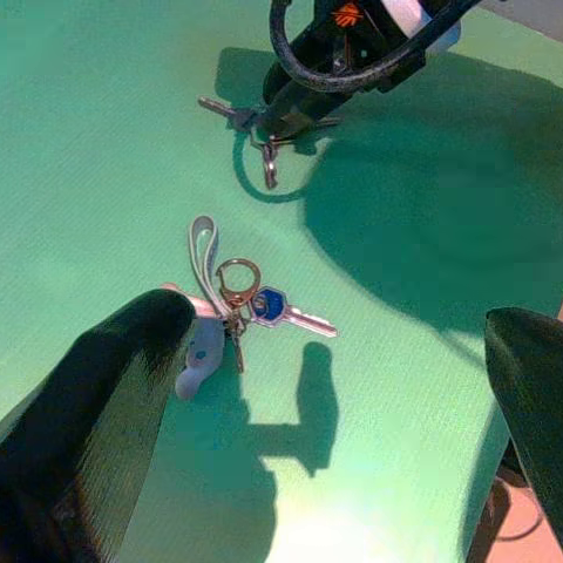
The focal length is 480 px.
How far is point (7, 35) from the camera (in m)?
0.314
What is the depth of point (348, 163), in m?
0.283
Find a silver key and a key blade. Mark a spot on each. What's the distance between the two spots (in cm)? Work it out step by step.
Silver key: pixel (271, 310), depth ≈ 23.9 cm
Key blade: pixel (318, 325), depth ≈ 23.8 cm
Gap across the image ≈ 2.4 cm
Depth gap = 23.9 − 23.8 = 0.1 cm
Straight-line distance = √(gap across the image² + depth gap²) = √(2.4² + 0.1²) = 2.4 cm
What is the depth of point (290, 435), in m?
0.216
